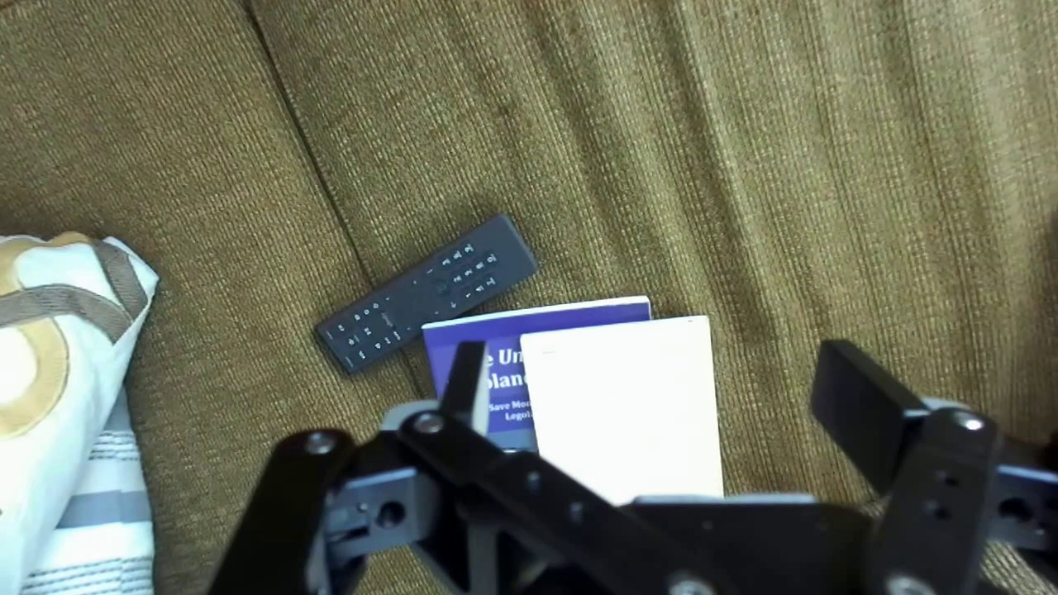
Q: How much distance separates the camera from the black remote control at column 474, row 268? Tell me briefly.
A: The camera is 40.3 centimeters from the black remote control at column 474, row 268.
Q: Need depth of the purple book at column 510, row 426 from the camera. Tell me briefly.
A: Depth: 43.8 centimeters.
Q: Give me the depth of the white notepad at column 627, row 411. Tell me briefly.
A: It's about 42.1 centimeters away.
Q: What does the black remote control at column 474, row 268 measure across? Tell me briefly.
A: 4.0 centimeters, roughly.
